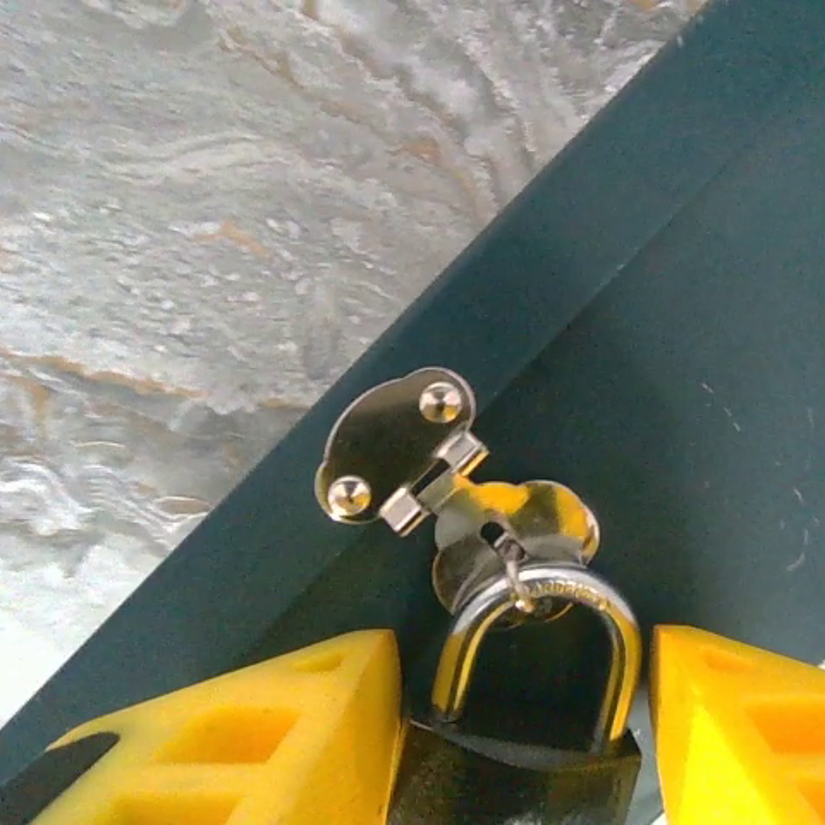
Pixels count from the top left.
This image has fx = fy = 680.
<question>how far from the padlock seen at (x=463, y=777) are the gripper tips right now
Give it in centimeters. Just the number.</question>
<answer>1.9</answer>
